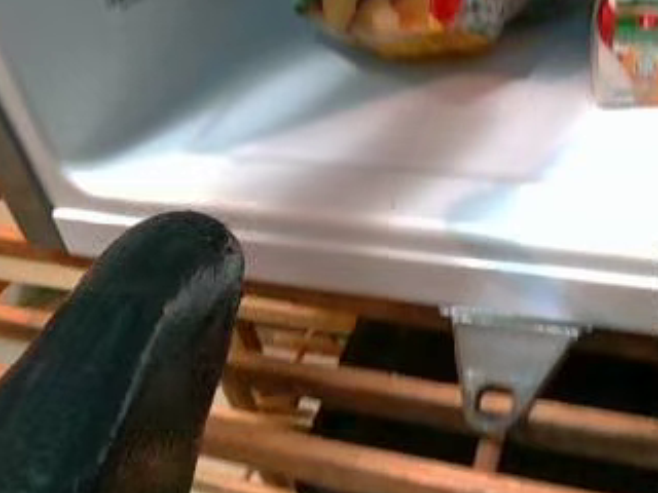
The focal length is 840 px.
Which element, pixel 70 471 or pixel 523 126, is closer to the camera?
pixel 70 471

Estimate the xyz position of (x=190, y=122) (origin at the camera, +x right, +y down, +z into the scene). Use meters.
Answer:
(-0.057, -0.052, 0.351)

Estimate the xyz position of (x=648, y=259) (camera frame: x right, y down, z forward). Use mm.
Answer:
(97, 4, 249)

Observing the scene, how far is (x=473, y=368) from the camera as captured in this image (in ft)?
0.902

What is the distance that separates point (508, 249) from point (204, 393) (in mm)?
190

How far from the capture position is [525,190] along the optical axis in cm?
28.1

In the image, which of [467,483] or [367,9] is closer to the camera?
[467,483]

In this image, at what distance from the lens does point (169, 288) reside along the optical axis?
8.2cm

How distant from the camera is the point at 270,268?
1.031 feet

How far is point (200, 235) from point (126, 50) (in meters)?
0.271

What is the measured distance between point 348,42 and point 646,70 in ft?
0.405

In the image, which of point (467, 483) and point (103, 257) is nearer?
point (103, 257)

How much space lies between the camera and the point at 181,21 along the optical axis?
37.0 cm

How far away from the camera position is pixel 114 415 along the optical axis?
6.6cm

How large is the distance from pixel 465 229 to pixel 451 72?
3.81 inches

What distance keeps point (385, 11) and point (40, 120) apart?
0.449ft

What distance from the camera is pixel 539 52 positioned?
0.341 m

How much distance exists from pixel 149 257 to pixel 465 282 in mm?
200

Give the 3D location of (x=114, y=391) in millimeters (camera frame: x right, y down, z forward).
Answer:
(-17, 11, 68)

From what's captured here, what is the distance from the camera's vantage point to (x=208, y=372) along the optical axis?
9.3 centimetres

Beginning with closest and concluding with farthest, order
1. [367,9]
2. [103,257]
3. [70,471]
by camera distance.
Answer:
[70,471] < [103,257] < [367,9]

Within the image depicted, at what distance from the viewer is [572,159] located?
0.944 feet

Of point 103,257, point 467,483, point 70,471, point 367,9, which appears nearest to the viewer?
point 70,471
